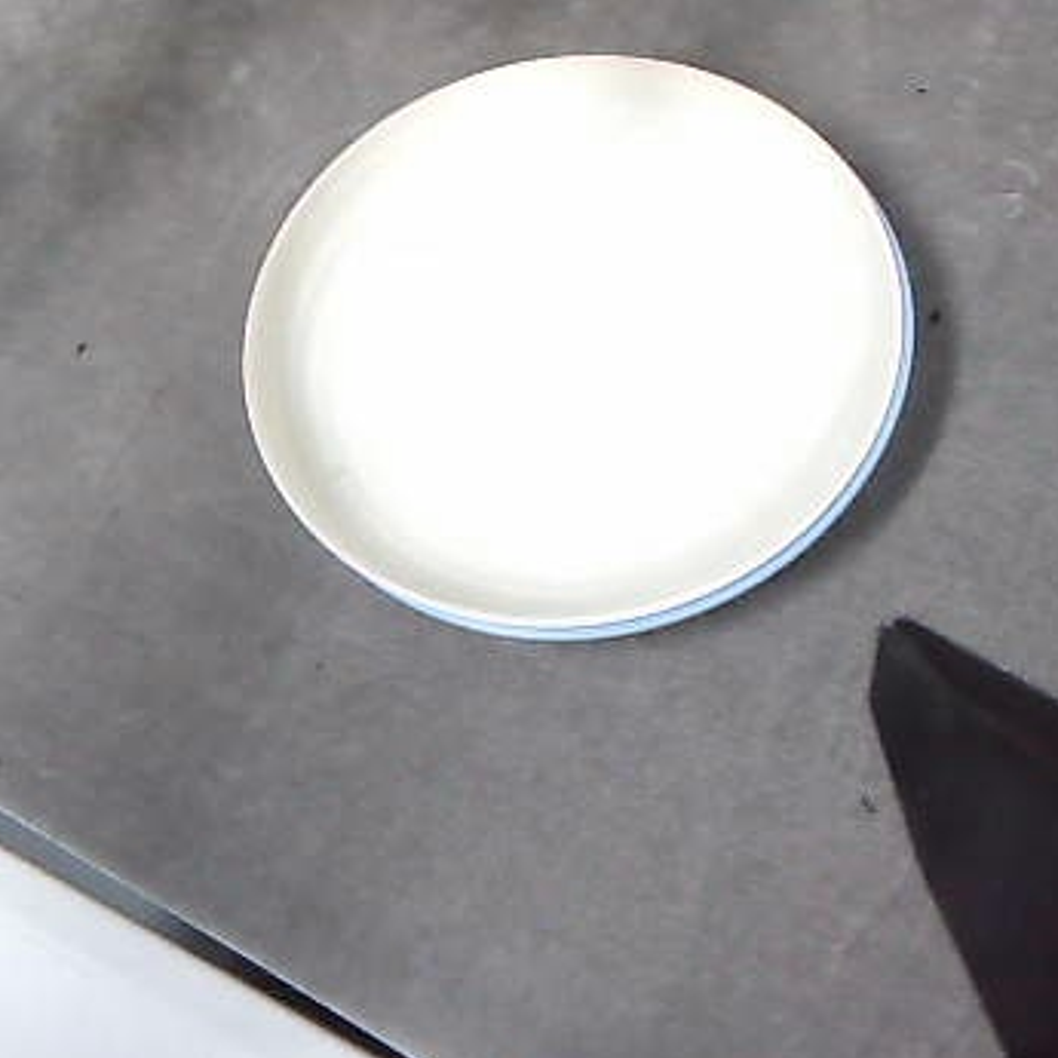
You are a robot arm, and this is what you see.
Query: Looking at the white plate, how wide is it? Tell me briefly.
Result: I'd put it at 7.9 in.
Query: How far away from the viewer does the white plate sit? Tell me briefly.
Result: I'd estimate 17.8 in.
